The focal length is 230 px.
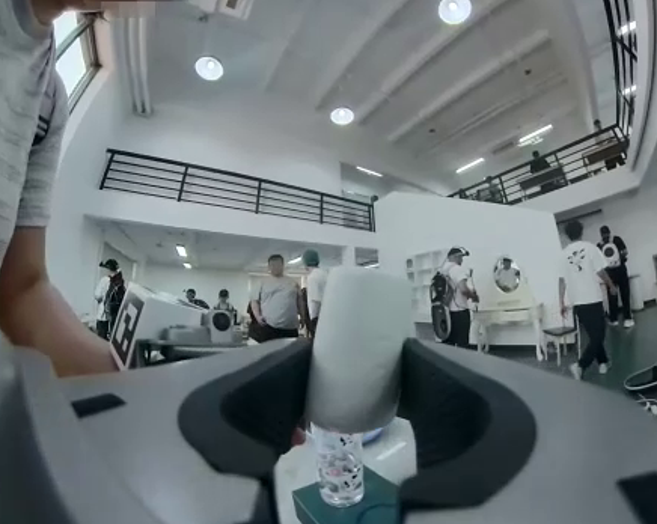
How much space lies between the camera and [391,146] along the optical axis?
6844 mm

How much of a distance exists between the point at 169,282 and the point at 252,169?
17.649 ft

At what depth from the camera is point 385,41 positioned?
3.394 m

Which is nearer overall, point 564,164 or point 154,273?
point 564,164

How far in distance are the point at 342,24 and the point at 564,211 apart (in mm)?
5800

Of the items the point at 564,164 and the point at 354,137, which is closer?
the point at 564,164

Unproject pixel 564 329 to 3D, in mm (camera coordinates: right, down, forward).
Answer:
(2863, 966, 1940)

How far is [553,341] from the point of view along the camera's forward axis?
2074 millimetres

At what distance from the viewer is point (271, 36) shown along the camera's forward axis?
317.1cm

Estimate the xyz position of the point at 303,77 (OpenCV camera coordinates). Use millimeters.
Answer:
(-728, -4320, 4386)

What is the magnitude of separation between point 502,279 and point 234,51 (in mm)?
6587

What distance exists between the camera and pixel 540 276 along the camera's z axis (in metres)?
2.489

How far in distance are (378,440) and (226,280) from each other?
28.755ft

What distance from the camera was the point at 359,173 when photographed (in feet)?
22.331

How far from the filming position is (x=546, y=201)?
3.189 m

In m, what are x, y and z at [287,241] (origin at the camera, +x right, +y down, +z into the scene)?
(-0.889, -0.424, 4.858)

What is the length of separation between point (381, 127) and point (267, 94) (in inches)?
139.92

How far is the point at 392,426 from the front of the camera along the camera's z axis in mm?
598

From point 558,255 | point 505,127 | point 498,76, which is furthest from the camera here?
point 505,127

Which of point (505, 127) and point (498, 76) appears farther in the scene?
point (505, 127)

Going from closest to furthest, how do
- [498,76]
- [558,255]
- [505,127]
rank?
[558,255] → [498,76] → [505,127]

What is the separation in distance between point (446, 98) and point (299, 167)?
173.30 inches

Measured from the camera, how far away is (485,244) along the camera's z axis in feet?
10.575
